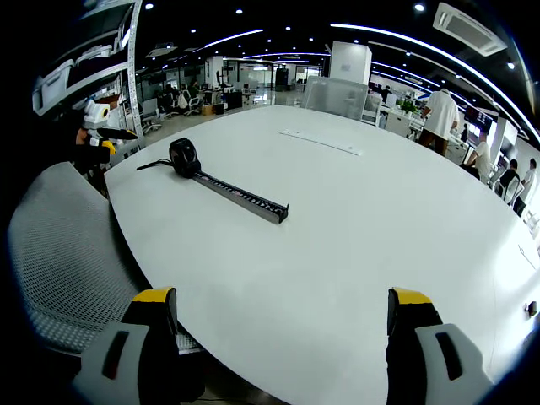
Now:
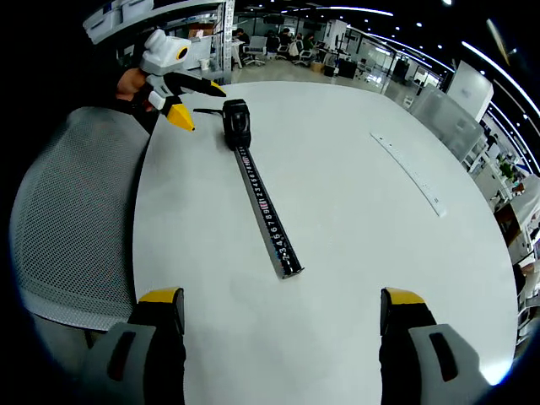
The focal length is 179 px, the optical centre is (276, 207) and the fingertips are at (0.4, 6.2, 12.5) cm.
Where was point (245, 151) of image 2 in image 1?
[200, 173]
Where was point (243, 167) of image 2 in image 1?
[206, 182]
